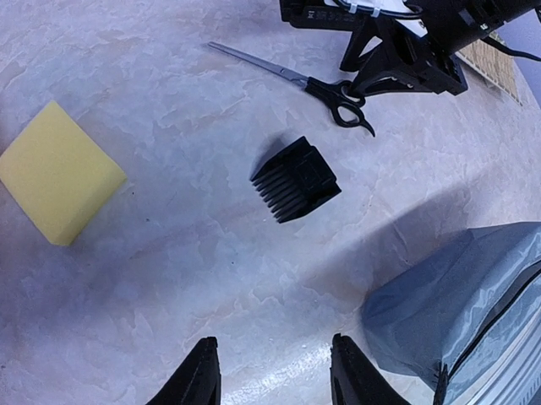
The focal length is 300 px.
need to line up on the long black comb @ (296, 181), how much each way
right by 1.8 cm and up by 0.4 cm
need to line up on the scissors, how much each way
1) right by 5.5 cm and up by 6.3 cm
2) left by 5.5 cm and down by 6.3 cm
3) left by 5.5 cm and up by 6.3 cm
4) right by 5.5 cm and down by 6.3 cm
1)
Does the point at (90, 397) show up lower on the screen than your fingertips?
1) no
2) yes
2)
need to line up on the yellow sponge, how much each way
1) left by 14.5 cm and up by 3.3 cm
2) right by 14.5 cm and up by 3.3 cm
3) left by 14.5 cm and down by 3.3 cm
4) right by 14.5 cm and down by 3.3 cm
1)
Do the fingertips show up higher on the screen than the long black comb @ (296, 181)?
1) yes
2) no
2)
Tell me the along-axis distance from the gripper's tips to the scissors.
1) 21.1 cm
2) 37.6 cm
1)
